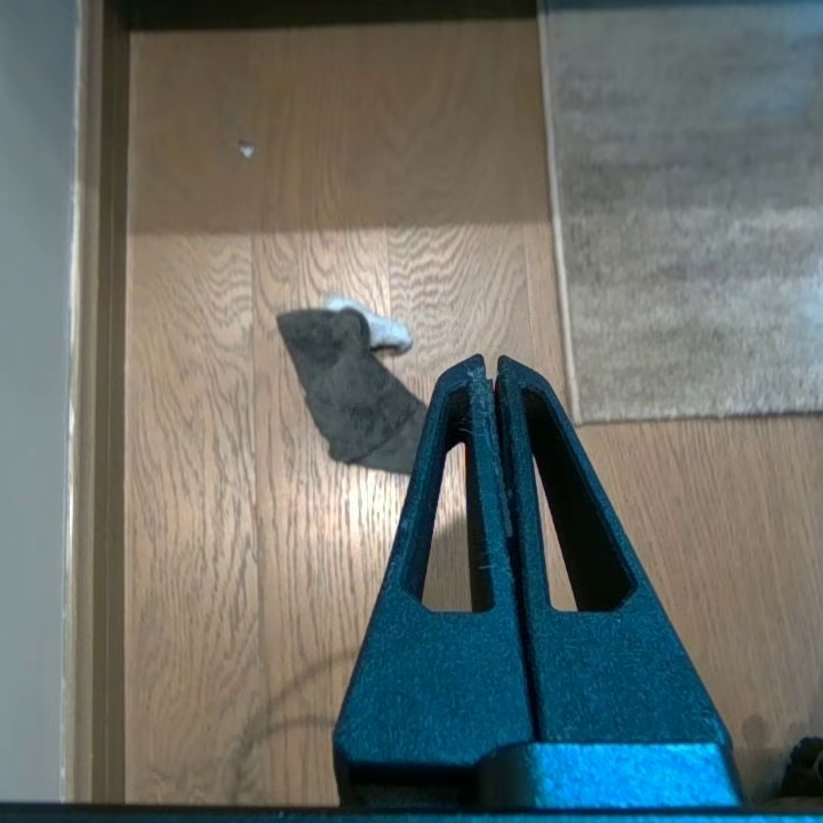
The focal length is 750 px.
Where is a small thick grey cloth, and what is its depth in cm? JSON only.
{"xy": [367, 413], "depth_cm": 61.9}
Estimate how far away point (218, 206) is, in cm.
69.1
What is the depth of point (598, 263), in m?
0.68
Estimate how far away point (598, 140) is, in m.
0.70
